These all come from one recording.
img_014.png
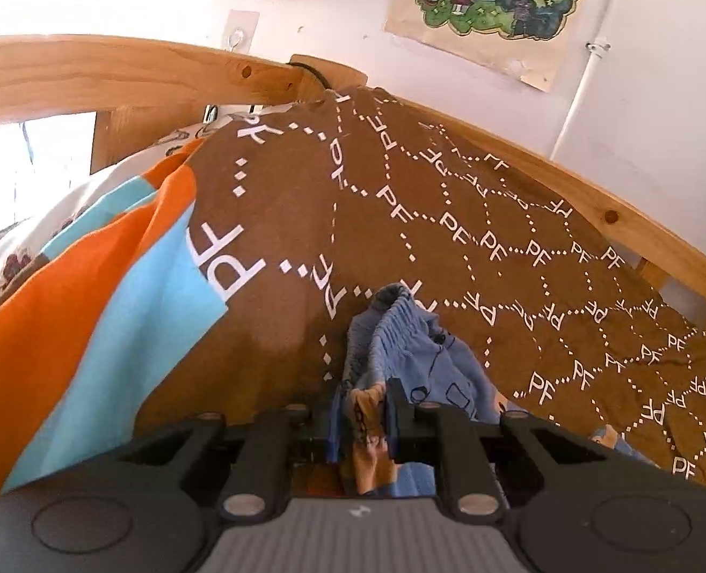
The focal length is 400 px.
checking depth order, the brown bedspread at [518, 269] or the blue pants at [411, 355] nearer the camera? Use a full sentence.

Of the brown bedspread at [518, 269] and the blue pants at [411, 355], the lower depth value goes to the blue pants.

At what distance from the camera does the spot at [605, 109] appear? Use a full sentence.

From the lens, the spot at [605, 109] is about 46.8 cm away.

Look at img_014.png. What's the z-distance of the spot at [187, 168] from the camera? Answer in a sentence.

The distance from the camera to the spot at [187, 168] comes out to 14.4 cm.

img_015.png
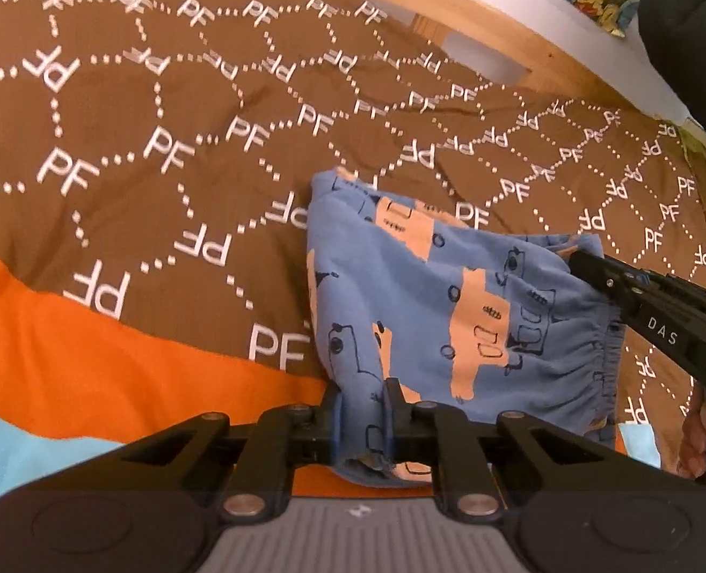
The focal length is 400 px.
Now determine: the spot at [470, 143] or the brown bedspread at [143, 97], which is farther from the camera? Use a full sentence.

For the spot at [470, 143] versus the brown bedspread at [143, 97], the deeper object is the spot at [470, 143].

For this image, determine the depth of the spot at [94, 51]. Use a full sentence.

Along the camera's viewing axis, the spot at [94, 51] is 19.0 cm out.

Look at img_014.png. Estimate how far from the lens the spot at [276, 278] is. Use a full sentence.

Measured from the camera, the spot at [276, 278] is 17.4 cm away.

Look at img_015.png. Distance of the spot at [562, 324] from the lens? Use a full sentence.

The spot at [562, 324] appears at a camera distance of 21.6 cm.

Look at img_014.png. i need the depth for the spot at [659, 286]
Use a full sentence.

Measured from the camera, the spot at [659, 286] is 47.3 cm away.

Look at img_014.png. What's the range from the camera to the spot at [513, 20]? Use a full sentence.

The spot at [513, 20] lies at roughly 46.1 cm from the camera.

